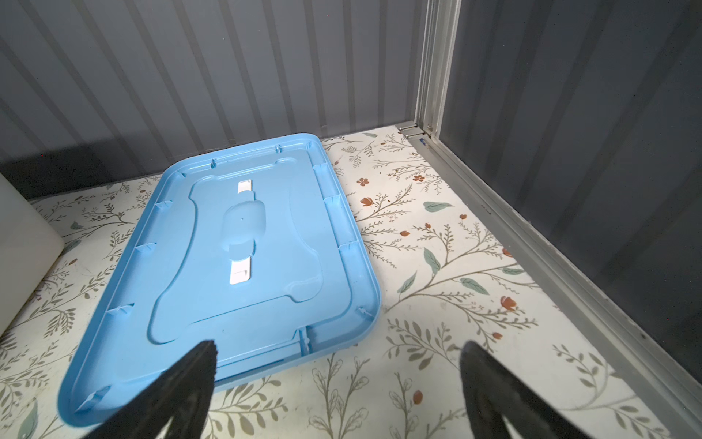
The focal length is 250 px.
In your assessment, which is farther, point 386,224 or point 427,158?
point 427,158

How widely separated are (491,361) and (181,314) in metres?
0.24

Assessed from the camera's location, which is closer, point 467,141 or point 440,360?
point 440,360

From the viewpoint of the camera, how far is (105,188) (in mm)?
394

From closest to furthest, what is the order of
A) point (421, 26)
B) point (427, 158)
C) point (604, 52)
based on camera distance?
1. point (604, 52)
2. point (427, 158)
3. point (421, 26)

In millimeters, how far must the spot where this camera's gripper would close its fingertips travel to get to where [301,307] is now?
122

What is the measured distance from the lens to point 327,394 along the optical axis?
17.0cm

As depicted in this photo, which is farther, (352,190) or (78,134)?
(78,134)

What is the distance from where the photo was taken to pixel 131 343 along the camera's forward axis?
0.20 m

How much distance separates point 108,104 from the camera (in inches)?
14.73

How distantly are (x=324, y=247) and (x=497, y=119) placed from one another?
0.925 ft

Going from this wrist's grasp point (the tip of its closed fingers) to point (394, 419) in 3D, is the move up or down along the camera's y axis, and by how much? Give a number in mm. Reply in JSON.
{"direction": "down", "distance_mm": 73}

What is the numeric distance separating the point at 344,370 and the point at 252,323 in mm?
84

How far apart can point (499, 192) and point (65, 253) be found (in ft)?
1.85

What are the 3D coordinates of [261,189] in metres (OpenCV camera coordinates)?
(-0.105, -0.031, 0.337)

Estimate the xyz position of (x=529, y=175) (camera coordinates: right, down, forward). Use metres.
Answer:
(0.231, -0.043, 0.295)

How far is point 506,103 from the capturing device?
12.10 inches

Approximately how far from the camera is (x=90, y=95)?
14.30 inches

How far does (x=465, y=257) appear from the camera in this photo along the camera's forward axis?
235 mm

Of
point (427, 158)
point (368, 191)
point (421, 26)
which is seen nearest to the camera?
point (368, 191)

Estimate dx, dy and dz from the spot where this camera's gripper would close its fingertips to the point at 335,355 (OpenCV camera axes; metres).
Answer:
(-0.001, 0.051, 0.093)

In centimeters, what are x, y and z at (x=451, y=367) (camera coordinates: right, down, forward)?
(8.0, 10.2, 17.3)

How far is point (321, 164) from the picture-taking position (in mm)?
356

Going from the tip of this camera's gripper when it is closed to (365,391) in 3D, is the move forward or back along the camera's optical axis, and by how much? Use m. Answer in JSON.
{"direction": "forward", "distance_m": 0.074}

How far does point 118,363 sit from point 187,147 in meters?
0.34

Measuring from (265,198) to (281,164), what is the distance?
77mm

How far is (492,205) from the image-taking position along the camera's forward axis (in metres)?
0.31
